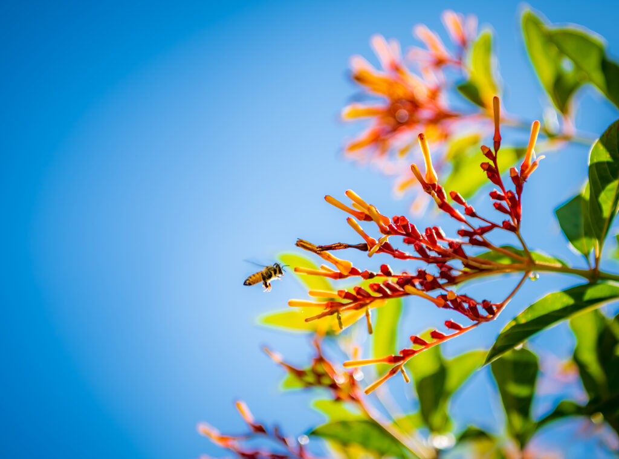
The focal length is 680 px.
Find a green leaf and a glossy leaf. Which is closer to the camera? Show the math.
Green leaf: pixel (314, 326), depth ≈ 21.2 cm
Glossy leaf: pixel (549, 62), depth ≈ 25.2 cm
Depths: 21.2 < 25.2
Closer: green leaf
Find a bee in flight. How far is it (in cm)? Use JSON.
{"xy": [265, 276], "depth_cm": 20.6}
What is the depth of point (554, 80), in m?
0.256
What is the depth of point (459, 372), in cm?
22.2
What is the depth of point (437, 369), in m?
0.220
